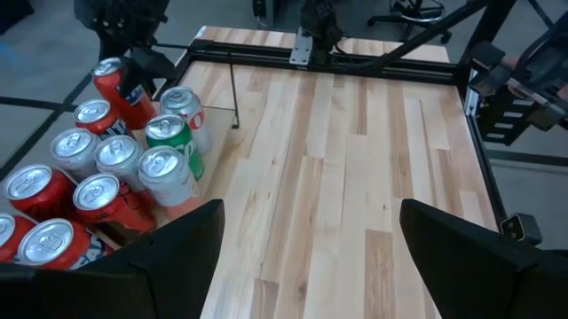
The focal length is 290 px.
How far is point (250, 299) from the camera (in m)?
0.431
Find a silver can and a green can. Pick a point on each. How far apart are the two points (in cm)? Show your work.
Silver can: pixel (74, 144), depth ≈ 40.4 cm
Green can: pixel (169, 132), depth ≈ 41.8 cm
Difference across the image ≈ 13.2 cm
Depth difference = 41.8 - 40.4 = 1.4 cm
Straight-line distance = √(difference across the image² + depth difference²) = √(13.2² + 1.4²) = 13.3 cm
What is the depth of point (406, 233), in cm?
10.4
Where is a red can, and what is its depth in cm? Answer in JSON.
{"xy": [137, 110], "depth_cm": 51.3}
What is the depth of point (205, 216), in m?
0.088
